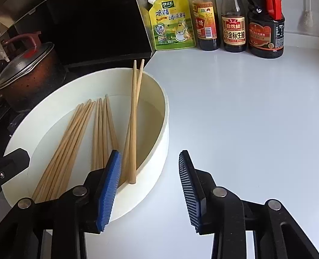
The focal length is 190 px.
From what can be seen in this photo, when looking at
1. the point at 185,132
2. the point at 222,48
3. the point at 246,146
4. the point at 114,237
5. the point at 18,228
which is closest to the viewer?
the point at 18,228

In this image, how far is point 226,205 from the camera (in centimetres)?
7.1

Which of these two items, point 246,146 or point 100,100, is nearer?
point 246,146

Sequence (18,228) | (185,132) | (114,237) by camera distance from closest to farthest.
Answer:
(18,228), (114,237), (185,132)

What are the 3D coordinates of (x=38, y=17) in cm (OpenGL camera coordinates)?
(-47.0, 42.5, -50.9)

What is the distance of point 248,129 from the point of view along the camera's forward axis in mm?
268

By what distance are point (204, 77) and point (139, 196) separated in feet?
0.949

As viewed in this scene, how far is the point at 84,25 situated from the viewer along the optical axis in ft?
1.638

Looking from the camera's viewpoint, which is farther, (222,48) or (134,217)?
(222,48)

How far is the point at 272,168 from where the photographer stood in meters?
0.214

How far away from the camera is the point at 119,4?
42.0 centimetres

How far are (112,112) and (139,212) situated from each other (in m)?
0.185

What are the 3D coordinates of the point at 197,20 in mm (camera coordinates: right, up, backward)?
(102, 279, -416)

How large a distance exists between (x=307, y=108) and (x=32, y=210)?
385 millimetres

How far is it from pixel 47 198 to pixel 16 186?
6.4 centimetres

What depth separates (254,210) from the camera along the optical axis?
7.4 centimetres

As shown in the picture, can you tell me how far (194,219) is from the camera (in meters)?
0.078

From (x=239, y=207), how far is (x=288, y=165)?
0.659 ft

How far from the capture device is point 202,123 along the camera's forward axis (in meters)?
0.299

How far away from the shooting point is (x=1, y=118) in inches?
21.36

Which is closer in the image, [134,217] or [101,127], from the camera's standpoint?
[134,217]

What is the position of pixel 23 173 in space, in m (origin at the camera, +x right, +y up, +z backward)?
(-0.240, -0.085, -0.262)

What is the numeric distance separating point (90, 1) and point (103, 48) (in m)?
0.167
